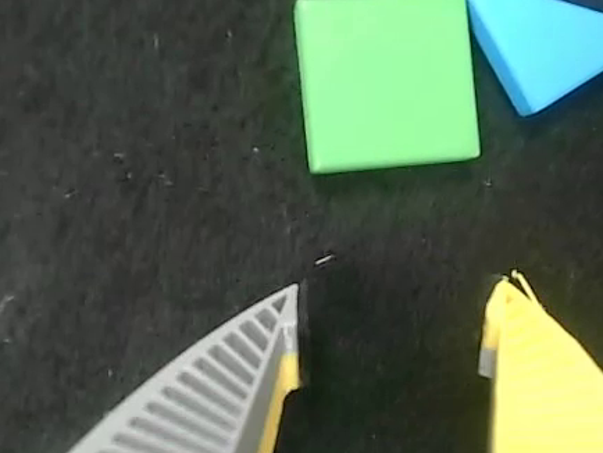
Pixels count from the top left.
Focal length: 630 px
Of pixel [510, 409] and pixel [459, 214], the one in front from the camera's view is pixel [510, 409].
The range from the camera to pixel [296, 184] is fourteen centimetres.
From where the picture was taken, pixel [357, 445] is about fourteen centimetres away.
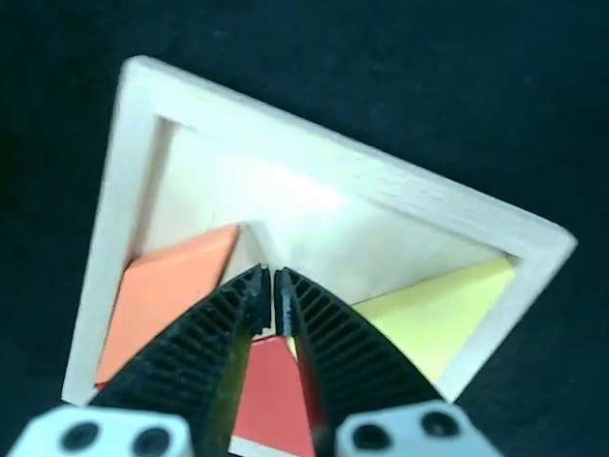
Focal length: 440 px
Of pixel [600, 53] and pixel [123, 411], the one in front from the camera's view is pixel [123, 411].
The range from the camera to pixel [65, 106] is twelve centimetres.
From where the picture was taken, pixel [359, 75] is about eleven centimetres away.
